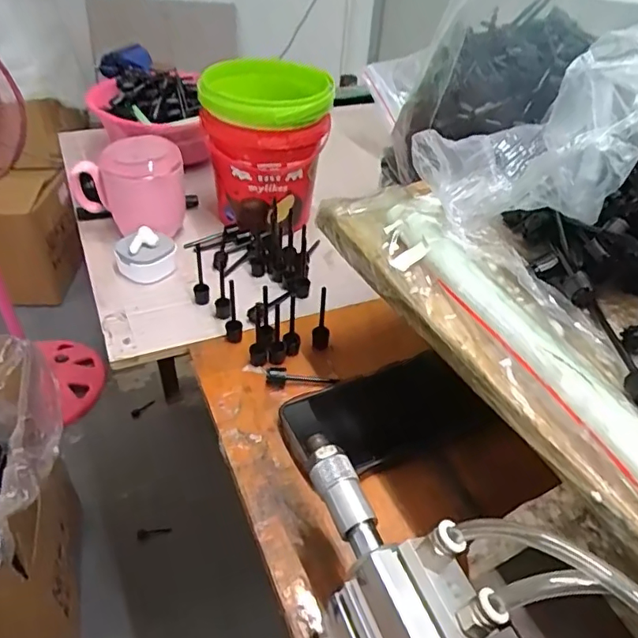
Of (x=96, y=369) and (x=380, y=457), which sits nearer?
(x=380, y=457)

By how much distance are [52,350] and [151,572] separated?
25.37 inches

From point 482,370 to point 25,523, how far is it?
661 millimetres

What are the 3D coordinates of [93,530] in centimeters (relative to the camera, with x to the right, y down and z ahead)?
(-42.9, 40.2, 103.3)

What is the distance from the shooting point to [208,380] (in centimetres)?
44.5

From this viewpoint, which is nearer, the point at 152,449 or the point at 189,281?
the point at 189,281

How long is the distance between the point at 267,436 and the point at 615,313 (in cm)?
24.5

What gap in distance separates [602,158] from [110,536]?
1.06 metres

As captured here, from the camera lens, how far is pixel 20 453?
67.2 cm

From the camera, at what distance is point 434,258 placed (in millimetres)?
337

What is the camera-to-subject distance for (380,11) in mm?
1642

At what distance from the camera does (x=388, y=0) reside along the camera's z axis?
1.62m

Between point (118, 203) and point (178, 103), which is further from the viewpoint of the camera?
point (178, 103)

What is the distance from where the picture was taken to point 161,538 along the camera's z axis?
1.05m

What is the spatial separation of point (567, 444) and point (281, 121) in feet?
1.28

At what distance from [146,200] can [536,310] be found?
0.40 metres

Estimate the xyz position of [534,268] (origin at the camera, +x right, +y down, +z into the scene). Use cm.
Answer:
(12.9, -3.0, 32.6)

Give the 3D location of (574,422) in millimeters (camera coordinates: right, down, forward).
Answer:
(116, 47, 246)

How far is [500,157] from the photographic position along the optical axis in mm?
355

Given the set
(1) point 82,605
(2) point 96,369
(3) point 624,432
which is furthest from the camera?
(2) point 96,369

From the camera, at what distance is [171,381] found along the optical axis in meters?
1.24

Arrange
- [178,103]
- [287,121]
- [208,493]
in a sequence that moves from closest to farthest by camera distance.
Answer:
[287,121]
[178,103]
[208,493]

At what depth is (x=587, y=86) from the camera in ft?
0.92
